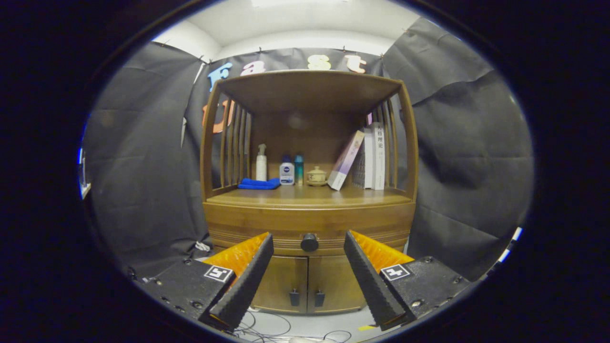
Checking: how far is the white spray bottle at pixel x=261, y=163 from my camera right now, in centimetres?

About 61.2 cm.

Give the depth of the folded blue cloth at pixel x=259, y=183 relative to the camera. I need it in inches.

About 20.5 in.

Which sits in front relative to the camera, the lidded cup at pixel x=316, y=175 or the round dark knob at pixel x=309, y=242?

The round dark knob.

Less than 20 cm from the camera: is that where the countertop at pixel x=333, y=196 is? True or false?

False.

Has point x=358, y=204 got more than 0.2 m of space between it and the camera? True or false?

True.

